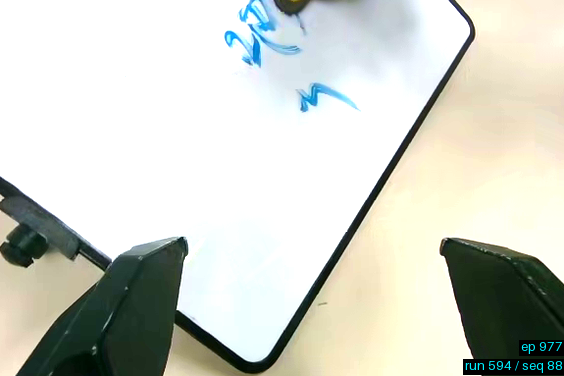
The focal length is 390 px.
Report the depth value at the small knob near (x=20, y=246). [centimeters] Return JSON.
{"estimate_cm": 13.9}

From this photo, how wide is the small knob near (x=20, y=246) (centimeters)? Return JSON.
{"estimate_cm": 1.4}

